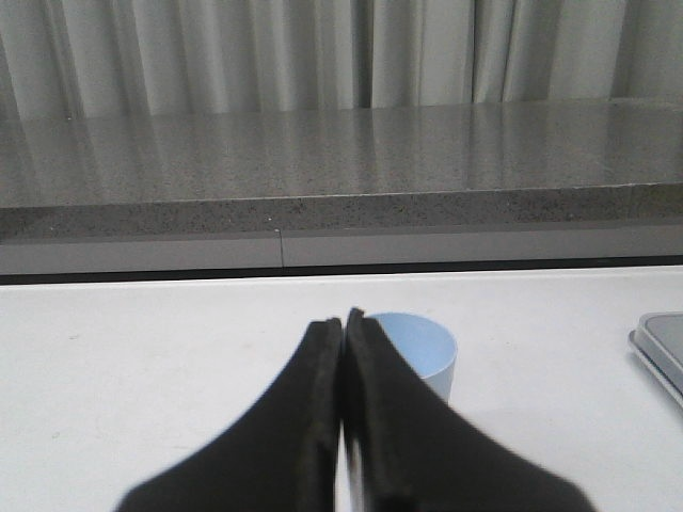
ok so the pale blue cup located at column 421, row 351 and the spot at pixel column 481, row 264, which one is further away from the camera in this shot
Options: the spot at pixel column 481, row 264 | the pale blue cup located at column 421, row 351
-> the spot at pixel column 481, row 264
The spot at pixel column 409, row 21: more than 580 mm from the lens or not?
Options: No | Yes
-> Yes
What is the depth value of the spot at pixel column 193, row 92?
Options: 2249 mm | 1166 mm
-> 1166 mm
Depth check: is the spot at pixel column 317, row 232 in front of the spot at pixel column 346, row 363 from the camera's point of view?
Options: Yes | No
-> No
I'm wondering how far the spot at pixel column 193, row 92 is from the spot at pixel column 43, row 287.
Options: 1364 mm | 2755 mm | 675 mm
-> 675 mm
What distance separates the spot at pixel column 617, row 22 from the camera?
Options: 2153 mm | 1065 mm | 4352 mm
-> 1065 mm
